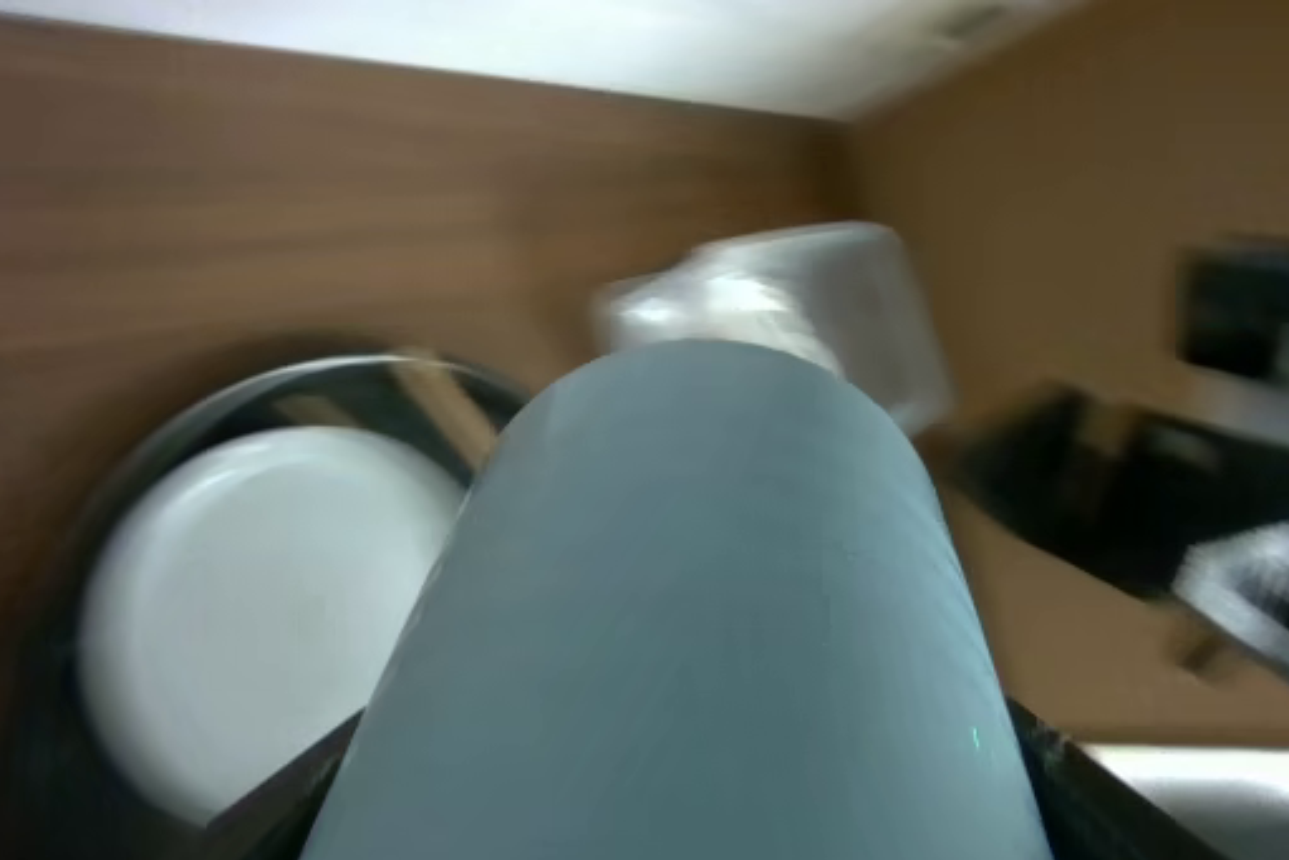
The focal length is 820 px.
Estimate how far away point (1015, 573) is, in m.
0.924
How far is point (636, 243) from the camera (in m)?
0.662
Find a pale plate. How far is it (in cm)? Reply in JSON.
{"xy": [273, 551], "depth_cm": 38.8}
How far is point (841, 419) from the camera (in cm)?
9.9
